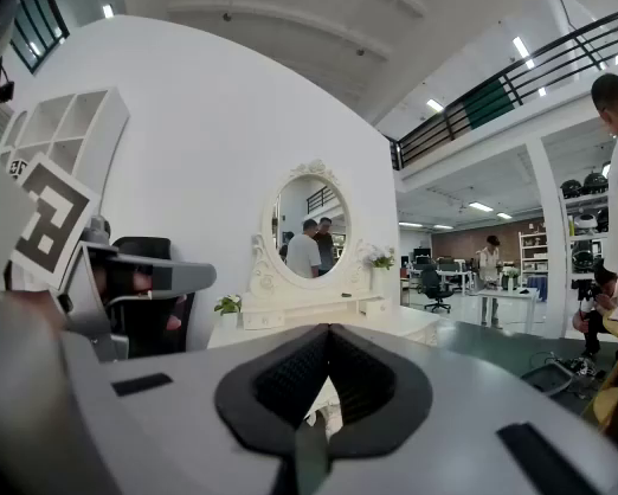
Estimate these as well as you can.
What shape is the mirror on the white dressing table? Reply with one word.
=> Oval
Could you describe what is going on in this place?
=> A gripper is in front of an ornate white dressing table with a mirror, set against a white wall in a large workshop-like room. Several people are around, with desks, shelves and an office chair in the background. An upper level with a dark railing runs above the right side.
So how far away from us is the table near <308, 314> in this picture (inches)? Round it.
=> ~34 in
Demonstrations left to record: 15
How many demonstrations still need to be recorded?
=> 15 demonstrations
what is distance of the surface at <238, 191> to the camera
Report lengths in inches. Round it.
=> ~33 in
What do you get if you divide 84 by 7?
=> 12
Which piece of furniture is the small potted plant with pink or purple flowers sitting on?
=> It is sitting on the white dressing table, to the right of the mirror.
